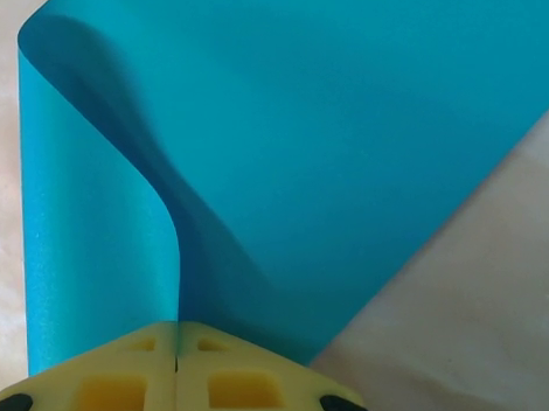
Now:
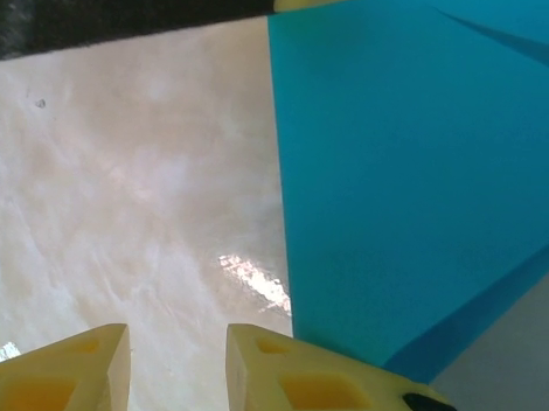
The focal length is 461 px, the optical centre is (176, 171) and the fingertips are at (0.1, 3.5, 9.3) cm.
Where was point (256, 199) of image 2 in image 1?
[9, 314]
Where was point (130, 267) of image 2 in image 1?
out of view
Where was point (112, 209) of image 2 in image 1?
out of view
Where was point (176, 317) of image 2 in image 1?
out of view
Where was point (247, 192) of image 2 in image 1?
[2, 305]
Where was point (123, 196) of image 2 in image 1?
out of view
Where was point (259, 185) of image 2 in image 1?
[12, 301]
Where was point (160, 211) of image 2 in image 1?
out of view
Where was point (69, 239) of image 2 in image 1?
out of view
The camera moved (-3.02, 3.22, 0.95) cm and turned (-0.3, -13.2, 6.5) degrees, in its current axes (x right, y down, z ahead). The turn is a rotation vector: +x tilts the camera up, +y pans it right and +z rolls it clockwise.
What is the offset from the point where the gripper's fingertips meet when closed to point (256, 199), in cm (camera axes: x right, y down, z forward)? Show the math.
Same point in image 1: (9, 314)
Lens distortion: small
Without the rotation = (9, 314) rotated by (0.3, 13.2, -6.5) degrees = (138, 316)
Shift in x = 138 − 256 = -118 px
Pixels from centre = 138 − 176 = -38 px
Depth = (focal length × move right − pixels from centre × move ahead) / shift = (461 × (-3.02) − (-38) × 0.95) / (-118) = (-1392.22 − (-36.1)) / (-118) = -1356.12 / (-118) = 11.5 cm
Right of the camera = (x − centre x) × depth / focal length = (256 − 176) × 11.5 / 461 = 2.0 cm
Down from the camera = (y − centre y) × depth / focal length = (199 − 171) × 11.5 / 461 = 0.7 cm
Offset = (right, down, depth) − fingertips = (2.0, 0.7, 11.5) − (0.1, 3.5, 9.3) = (1.9, -2.8, 2.2) cm
Between the fingers? no
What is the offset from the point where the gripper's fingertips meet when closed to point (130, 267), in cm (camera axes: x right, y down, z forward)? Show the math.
Same point in image 1: out of view, so can't triangulate
Depth by eye ≈ 14.3 cm
Right of the camera = (x − centre x) × depth / focal length = (130 − 176) × 14.3 / 461 = -1.4 cm
Down from the camera = (y − centre y) × depth / focal length = (267 − 171) × 14.3 / 461 = 3.0 cm
Offset = (right, down, depth) − fingertips = (-1.4, 3.0, 14.3) − (0.1, 3.5, 9.3) = (-1.5, -0.5, 5.0) cm
Between the fingers? no
